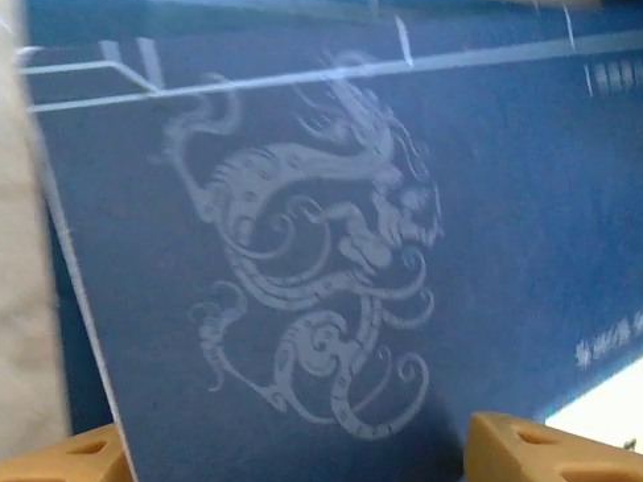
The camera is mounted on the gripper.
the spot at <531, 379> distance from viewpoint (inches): 4.3
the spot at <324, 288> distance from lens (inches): 3.4
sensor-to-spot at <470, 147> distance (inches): 4.2
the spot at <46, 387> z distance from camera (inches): 3.8
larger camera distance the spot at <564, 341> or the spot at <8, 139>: spot at <564, 341>
